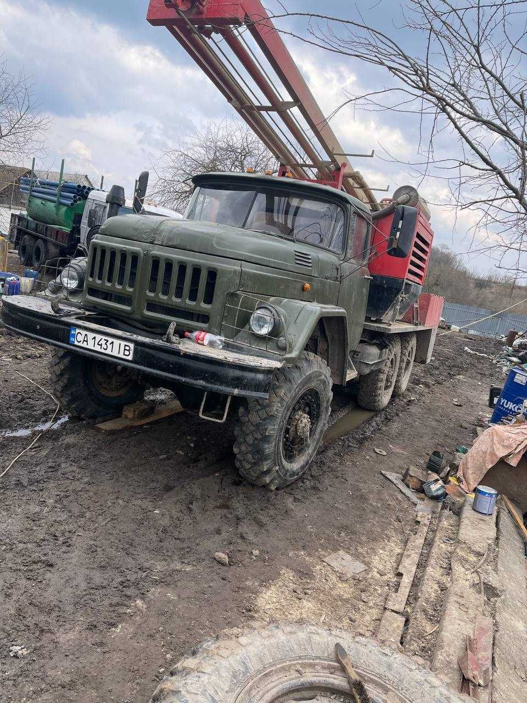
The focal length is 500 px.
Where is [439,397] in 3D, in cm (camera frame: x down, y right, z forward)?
(85, 323, 913)

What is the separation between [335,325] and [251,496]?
1.72 meters

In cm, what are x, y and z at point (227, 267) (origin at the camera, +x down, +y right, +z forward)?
(-61, -26, 359)

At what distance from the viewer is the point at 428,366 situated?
12688 mm

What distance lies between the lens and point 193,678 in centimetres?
163

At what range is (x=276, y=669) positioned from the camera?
1.79m

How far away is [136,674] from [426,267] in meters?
6.94

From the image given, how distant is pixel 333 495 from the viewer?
4297 millimetres

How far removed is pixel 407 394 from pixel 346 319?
4807 millimetres

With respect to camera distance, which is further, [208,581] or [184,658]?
[208,581]

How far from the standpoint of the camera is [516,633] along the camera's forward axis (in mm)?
2881

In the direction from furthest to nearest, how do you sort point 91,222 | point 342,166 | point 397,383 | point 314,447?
point 91,222
point 397,383
point 342,166
point 314,447

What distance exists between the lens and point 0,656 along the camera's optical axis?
2.15 metres

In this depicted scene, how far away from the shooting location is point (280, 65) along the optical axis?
211 inches

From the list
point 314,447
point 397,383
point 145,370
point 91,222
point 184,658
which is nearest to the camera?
point 184,658

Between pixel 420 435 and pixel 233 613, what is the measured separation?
14.7 ft

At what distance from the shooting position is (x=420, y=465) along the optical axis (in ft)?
18.0

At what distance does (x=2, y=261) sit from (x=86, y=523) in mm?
10347

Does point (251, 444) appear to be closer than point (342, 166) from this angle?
Yes

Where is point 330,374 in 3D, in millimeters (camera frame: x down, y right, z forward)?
(203, 579, 4336)

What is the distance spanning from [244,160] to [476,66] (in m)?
12.8

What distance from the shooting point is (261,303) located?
3.61m

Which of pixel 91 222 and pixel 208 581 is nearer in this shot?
pixel 208 581
